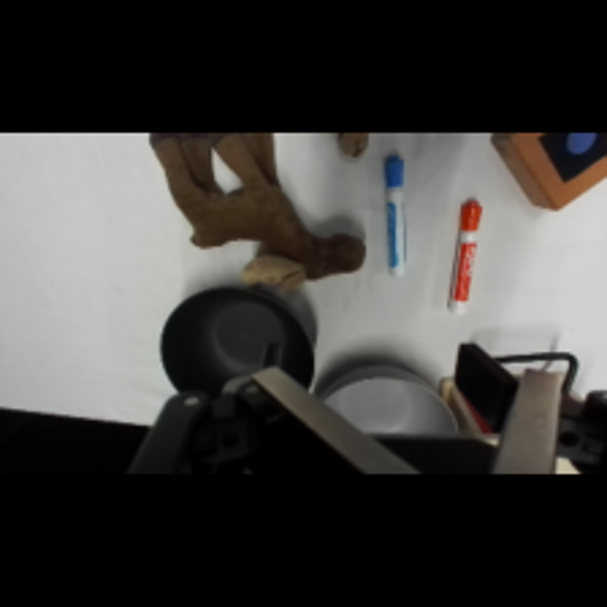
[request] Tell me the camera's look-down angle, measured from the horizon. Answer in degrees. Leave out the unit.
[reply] 68
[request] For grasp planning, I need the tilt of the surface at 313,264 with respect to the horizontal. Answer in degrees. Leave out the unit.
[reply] 4
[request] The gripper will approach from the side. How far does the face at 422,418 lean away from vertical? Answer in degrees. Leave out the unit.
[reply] 58
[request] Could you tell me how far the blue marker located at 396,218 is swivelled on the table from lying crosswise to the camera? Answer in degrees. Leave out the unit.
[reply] 84
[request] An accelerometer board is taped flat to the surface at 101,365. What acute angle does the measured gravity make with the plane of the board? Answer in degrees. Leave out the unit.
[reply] 90
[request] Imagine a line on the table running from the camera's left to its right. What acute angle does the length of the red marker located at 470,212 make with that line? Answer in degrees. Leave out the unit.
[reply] 88
